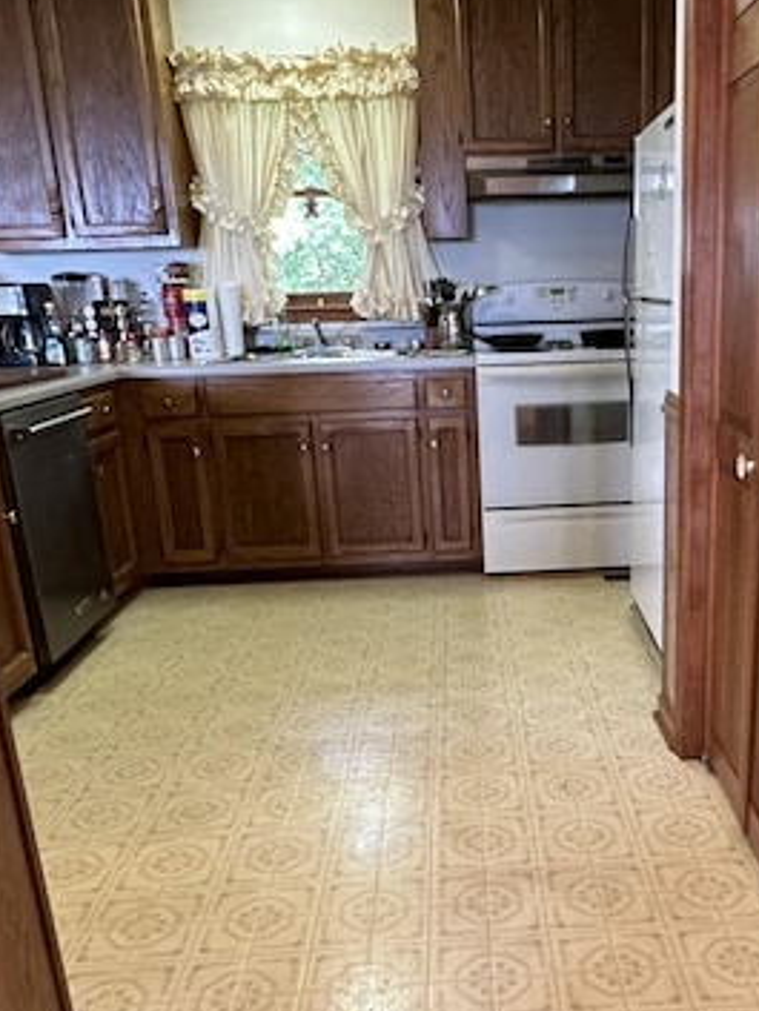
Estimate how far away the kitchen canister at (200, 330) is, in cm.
422.7
